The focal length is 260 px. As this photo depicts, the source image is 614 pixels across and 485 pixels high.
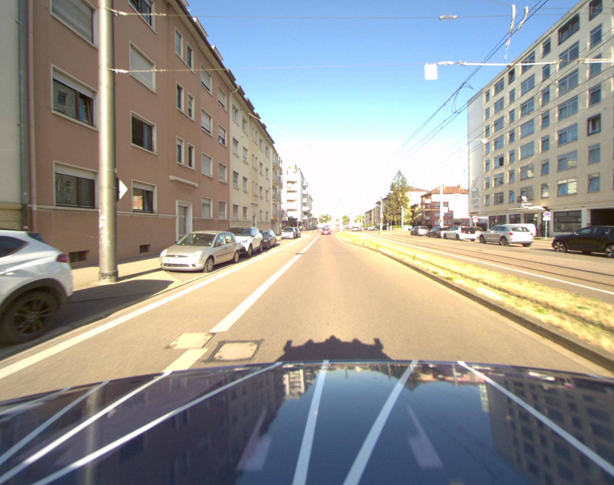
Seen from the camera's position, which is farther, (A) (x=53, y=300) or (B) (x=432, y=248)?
(B) (x=432, y=248)

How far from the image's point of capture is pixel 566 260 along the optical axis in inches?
461

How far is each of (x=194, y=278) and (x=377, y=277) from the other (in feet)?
20.3

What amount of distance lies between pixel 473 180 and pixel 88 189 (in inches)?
2062

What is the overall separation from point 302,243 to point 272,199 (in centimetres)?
1718

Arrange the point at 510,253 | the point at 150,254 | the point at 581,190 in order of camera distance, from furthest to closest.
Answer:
the point at 581,190 → the point at 510,253 → the point at 150,254

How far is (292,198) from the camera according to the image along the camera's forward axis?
255ft

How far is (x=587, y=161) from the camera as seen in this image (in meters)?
23.7

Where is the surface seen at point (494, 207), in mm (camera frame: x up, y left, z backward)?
(5513, -29405, -38805)

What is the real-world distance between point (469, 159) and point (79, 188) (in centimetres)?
5385

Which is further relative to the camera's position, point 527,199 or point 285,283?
point 527,199

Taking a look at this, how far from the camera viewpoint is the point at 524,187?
32177 mm

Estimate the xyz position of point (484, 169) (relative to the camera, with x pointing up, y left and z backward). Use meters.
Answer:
(12.21, -29.63, -41.04)

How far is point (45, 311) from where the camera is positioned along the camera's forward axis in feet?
14.3

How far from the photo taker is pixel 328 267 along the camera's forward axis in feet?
34.1

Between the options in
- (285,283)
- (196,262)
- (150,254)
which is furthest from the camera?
(150,254)

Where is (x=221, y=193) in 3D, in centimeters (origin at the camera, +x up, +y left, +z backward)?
(405, 685, -2188)

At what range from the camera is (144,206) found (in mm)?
13749

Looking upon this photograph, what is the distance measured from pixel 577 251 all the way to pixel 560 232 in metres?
20.4

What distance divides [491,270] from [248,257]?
11.0 metres

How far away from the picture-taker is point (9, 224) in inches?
313

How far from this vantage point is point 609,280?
293 inches

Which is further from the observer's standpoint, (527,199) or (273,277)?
(527,199)
